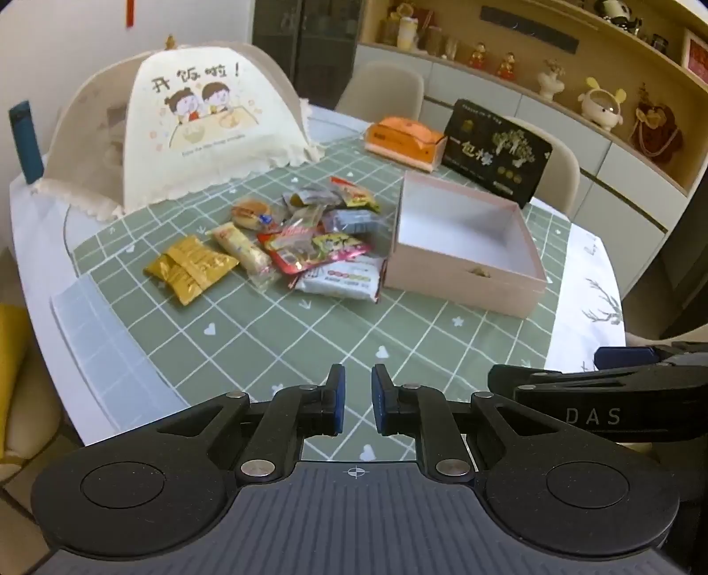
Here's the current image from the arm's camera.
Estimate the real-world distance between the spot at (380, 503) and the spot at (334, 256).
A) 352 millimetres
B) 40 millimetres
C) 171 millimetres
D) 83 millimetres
A
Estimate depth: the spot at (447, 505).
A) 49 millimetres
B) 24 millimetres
A
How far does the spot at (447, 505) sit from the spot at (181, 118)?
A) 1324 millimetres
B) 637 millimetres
B
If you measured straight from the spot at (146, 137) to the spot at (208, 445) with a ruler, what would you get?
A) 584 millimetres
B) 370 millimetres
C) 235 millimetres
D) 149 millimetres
A
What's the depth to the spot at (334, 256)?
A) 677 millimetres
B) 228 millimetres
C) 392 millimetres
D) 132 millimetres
C
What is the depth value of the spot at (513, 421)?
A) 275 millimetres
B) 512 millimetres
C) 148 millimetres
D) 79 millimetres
D
